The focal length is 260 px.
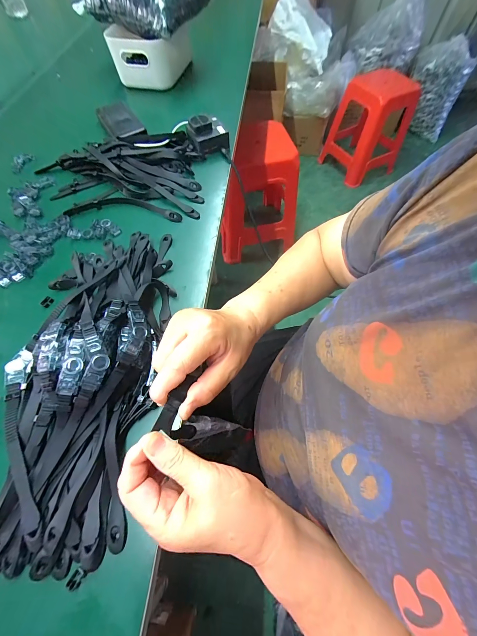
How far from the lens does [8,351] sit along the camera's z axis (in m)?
0.365

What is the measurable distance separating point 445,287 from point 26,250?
0.564 m

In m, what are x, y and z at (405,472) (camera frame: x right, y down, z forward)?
(0.116, 0.108, 0.178)

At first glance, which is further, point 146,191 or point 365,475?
point 146,191

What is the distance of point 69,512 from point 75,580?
60mm

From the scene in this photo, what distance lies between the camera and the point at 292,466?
11.97 inches

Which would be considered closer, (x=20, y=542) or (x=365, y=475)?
(x=365, y=475)

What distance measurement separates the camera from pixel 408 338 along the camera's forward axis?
193 millimetres

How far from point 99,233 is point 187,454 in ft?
1.333

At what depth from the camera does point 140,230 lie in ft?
1.487

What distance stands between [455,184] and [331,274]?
0.610ft

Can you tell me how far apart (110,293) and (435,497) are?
408mm

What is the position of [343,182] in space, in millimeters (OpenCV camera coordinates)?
(733, -948, 1797)

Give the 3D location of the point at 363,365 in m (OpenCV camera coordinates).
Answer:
(0.109, 0.041, 0.222)

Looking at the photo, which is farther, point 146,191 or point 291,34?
point 291,34

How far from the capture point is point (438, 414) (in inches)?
6.61

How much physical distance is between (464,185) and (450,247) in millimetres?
46

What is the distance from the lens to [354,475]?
204mm

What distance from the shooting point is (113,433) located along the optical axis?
0.295 metres

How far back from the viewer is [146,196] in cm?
48.5

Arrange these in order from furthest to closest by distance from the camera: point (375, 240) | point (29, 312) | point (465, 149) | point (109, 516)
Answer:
point (29, 312), point (109, 516), point (375, 240), point (465, 149)

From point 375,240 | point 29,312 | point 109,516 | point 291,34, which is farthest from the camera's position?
point 291,34

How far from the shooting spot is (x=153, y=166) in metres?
0.511
